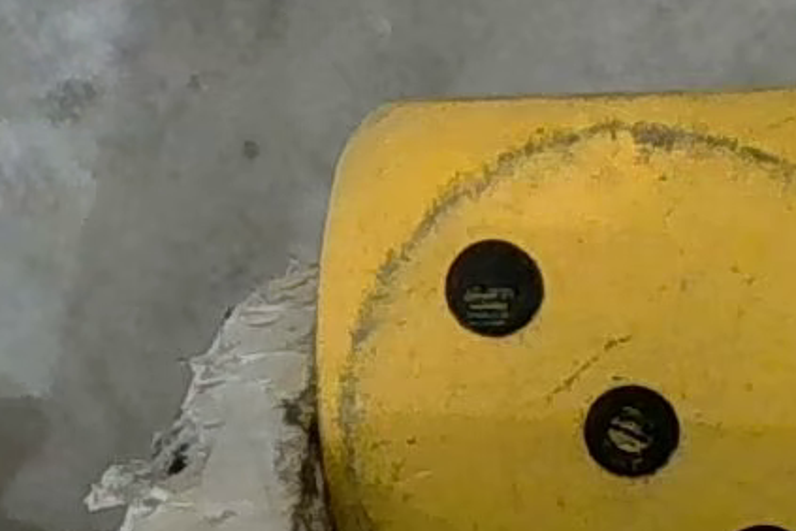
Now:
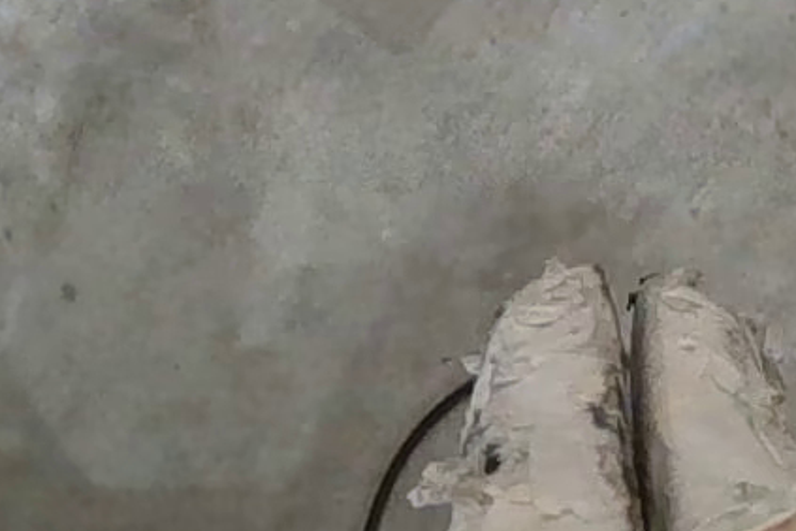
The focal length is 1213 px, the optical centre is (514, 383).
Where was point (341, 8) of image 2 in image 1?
out of view
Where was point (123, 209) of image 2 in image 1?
[315, 70]
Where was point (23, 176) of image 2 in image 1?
[216, 23]
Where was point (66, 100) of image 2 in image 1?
out of view
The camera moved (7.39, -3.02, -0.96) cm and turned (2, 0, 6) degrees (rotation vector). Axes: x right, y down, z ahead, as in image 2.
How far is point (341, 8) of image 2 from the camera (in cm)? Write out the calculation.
Match in image 1: out of view, so can't triangulate
Estimated depth: about 51.9 cm
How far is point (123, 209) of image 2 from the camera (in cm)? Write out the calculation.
Match in image 1: (315, 70)
Lens distortion: small
With the camera's turn undone = (315, 70) rotated by (-2, 0, -6) degrees = (287, 137)
Shift in x = 287 - 123 = 164 px
Pixels from centre = 287 - 514 = -227 px
Depth = (focal length * move right - pixels from centre * move ahead) / shift = (1213 * 7.39 - (-227) * (-0.96)) / 164 = (8964.07 - 217.92) / 164 = 8746.15 / 164 = 53.3 cm
